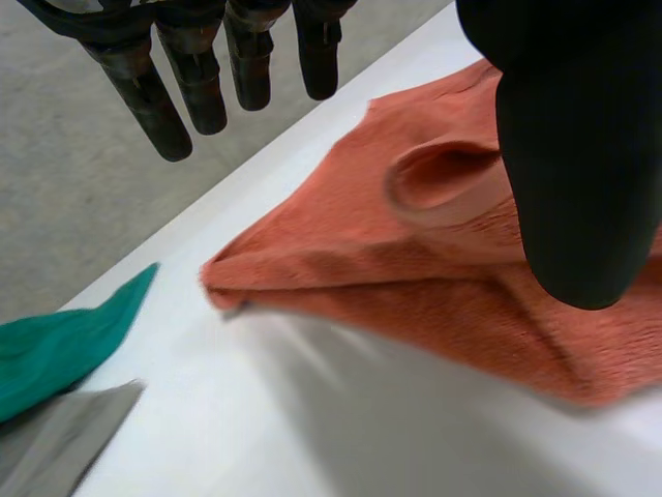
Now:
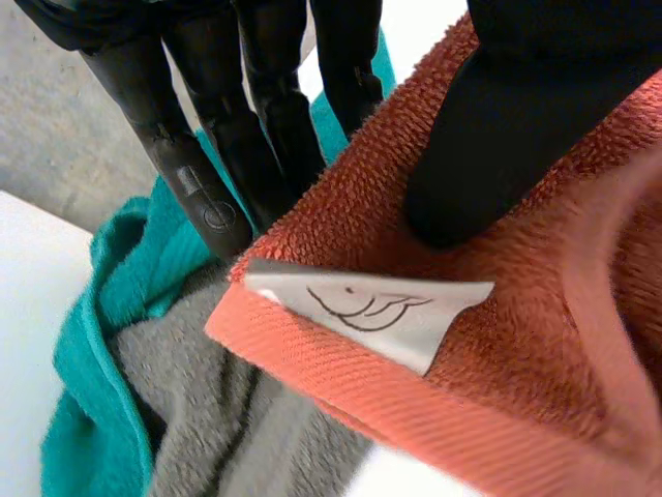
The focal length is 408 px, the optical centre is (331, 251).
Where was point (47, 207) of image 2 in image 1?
out of view
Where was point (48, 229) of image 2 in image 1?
out of view
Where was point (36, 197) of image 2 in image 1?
out of view
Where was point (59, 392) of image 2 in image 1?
out of view
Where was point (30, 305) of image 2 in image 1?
out of view
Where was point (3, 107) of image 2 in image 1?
out of view
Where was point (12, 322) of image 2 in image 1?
out of view
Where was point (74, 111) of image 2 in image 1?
out of view
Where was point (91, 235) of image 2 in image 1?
out of view
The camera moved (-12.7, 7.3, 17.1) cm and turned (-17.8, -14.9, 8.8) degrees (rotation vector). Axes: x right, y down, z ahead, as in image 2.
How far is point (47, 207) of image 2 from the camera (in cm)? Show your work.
In image 1: out of view, so can't triangulate
Depth by eye: about 49.6 cm
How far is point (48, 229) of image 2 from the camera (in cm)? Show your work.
In image 1: out of view, so can't triangulate
Depth by eye: about 45.9 cm
